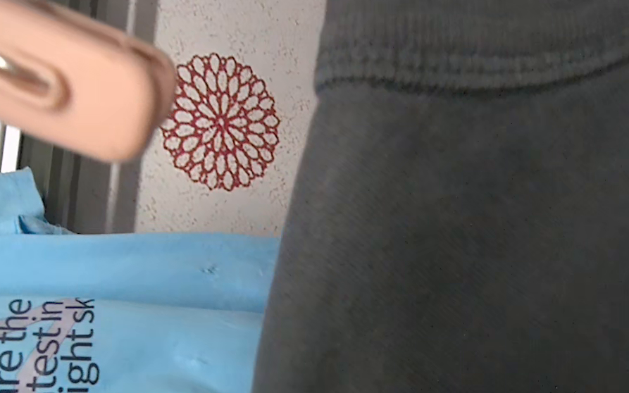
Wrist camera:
distance the spot at pixel [573, 166] and the spot at pixel [134, 256]
I need it in cm.

32.0 cm

Camera distance of the spot at pixel [117, 370], in cm?

28.3 cm

Guess how far the spot at pixel [573, 166] is from the lens. I need it in cm.

9.3 cm

does the spot at pixel [106, 360] sit closer to the lens than the spot at pixel [251, 16] does
(yes/no)

Yes

Compare the depth of the spot at pixel [474, 67] and the spot at pixel [142, 119]; which is closer to the camera?

The spot at pixel [142, 119]

What distance separates the spot at pixel [117, 370] from the spot at pixel [106, 360], in cm?

0.9 cm

How far away does the spot at pixel [134, 256] sit from the point where this was shot, in cm?

34.9 cm

